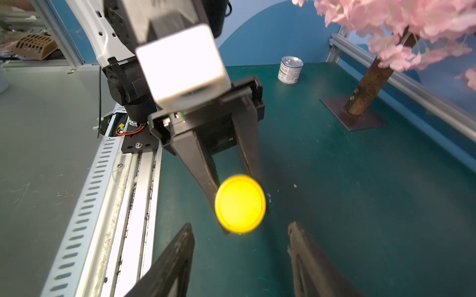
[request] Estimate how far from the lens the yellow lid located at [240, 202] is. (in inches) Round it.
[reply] I'd estimate 4 in.
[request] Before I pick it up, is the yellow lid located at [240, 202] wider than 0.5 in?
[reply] yes
